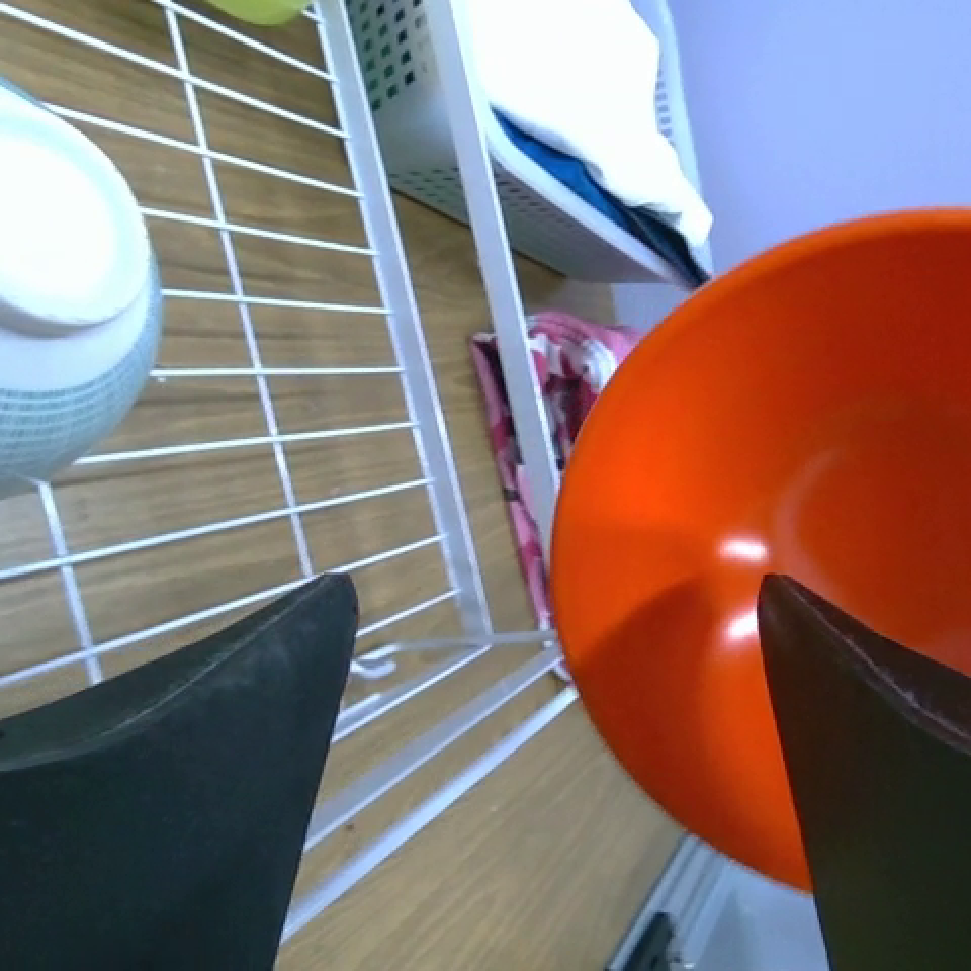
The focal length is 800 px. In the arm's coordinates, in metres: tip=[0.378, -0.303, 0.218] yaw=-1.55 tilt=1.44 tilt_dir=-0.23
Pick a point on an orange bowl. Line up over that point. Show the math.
Orange bowl: pixel (949, 415)
Where the gripper would land: (553, 594)
Offset right in the image ≈ 0.021 m
Offset up in the image ≈ 0.031 m
Image right, in the arm's axes = (cos(yaw), sin(yaw)) = (cos(-1.55), sin(-1.55)) = (0.021, -1.000)
Image up, in the arm's axes = (-sin(yaw), cos(yaw)) = (1.000, 0.021)
Move = offset right · image right + offset up · image up = 0.021 · (0.021, -1.000) + 0.031 · (1.000, 0.021) = (0.031, -0.020) m
Goal = tip + move = (0.378, -0.303) + (0.031, -0.020) = (0.409, -0.323) m
Length of the move = √(0.031² + (-0.020)²) = 0.037 m
Lined up before the move (within 0.02 m)? 0.037 ≥ 0.02, so no
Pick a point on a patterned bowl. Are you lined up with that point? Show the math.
Patterned bowl: pixel (45, 261)
Where the gripper would land: (553, 594)
Offset right in the image ≈ -0.061 m
Offset up in the image ≈ 0.069 m
Image right, in the arm's axes = (cos(yaw), sin(yaw)) = (cos(-1.55), sin(-1.55)) = (0.021, -1.000)
Image up, in the arm's axes = (-sin(yaw), cos(yaw)) = (1.000, 0.021)
Move = offset right · image right + offset up · image up = -0.061 · (0.021, -1.000) + 0.069 · (1.000, 0.021) = (0.068, 0.062) m
Goal = tip + move = (0.378, -0.303) + (0.068, 0.062) = (0.446, -0.241) m
Length of the move = √(0.068² + 0.062²) = 0.092 m
Lined up (within 0.02 m)? 0.092 ≥ 0.02, so no
